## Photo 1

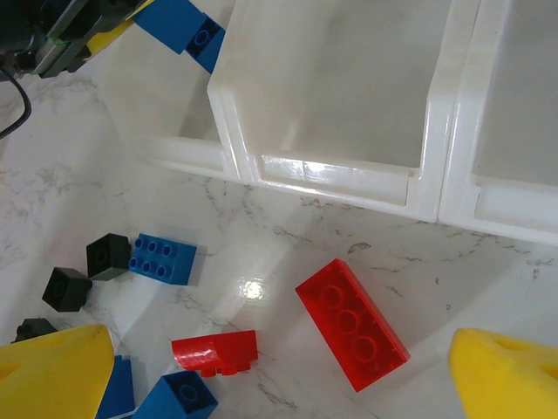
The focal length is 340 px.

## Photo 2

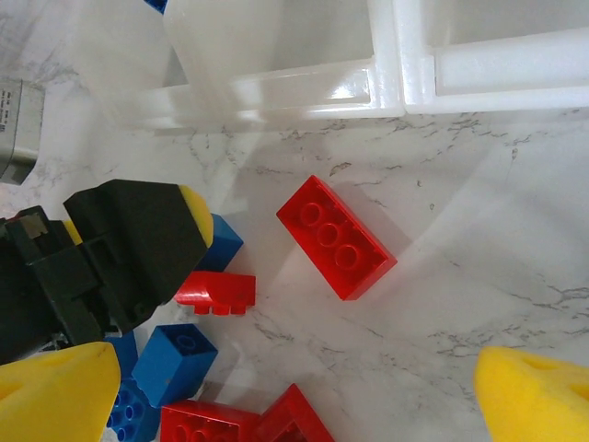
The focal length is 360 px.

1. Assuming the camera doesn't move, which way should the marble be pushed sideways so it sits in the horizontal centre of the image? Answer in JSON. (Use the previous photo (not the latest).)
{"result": "right"}
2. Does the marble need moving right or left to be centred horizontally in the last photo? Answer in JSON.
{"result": "left"}
